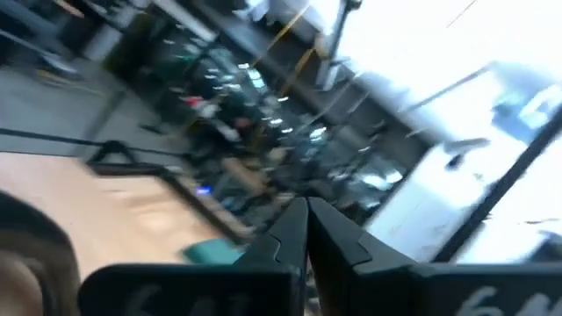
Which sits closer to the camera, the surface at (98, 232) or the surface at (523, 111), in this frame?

The surface at (98, 232)

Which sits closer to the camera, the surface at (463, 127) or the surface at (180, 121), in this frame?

The surface at (463, 127)

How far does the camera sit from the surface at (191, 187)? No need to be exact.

0.9 m

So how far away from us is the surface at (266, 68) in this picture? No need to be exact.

3.9 m

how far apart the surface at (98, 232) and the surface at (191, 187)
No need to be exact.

0.5 m

